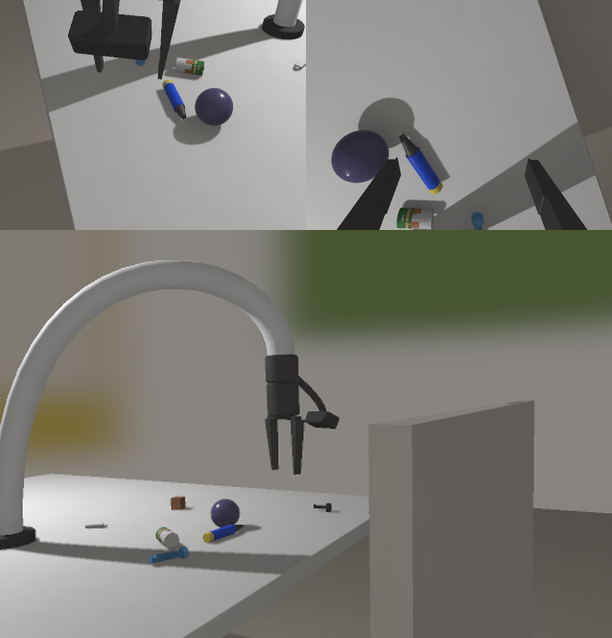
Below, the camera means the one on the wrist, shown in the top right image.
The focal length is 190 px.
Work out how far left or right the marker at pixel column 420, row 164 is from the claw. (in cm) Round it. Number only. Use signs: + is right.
-5

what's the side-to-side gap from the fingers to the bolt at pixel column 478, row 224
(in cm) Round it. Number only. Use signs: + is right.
+2

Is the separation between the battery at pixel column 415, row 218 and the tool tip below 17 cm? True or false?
false

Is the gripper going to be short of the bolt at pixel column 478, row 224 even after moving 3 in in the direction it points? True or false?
true

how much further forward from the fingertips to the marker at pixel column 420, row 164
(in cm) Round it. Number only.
10

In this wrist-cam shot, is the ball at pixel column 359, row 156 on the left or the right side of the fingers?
left

